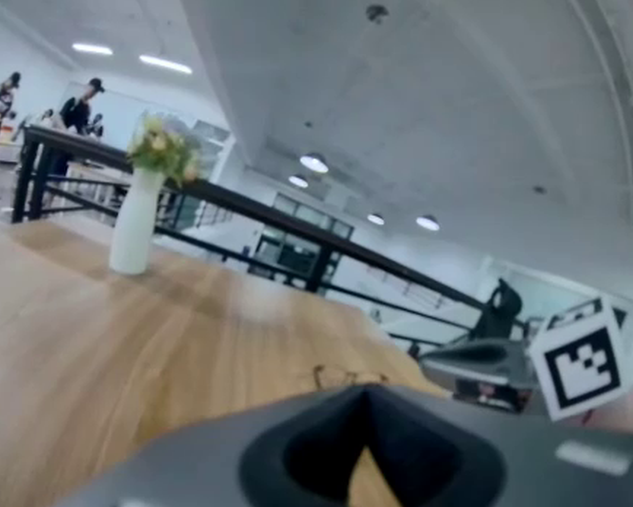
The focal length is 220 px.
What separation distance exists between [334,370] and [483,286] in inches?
239.71

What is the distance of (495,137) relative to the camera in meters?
2.49

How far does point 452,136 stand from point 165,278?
160.71 inches

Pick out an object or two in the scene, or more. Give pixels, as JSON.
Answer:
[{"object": "glasses", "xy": [346, 376]}]

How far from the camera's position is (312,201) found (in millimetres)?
7144

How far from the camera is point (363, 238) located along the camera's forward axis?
716.8cm

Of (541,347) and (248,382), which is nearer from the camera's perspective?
(541,347)

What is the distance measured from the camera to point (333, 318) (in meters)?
0.69

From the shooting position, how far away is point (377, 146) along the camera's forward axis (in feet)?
13.80

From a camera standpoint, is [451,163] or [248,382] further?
[451,163]

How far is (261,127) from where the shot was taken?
4474mm

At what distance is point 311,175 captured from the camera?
665.0 cm

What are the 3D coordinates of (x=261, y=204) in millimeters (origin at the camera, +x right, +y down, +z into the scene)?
(-218, -194, 882)

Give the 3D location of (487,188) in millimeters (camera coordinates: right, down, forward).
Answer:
(3394, -1424, 3564)

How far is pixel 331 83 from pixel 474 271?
5489mm

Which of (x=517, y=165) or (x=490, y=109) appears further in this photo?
(x=517, y=165)

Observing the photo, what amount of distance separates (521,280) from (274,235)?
7.35 metres

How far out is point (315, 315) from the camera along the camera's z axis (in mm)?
661
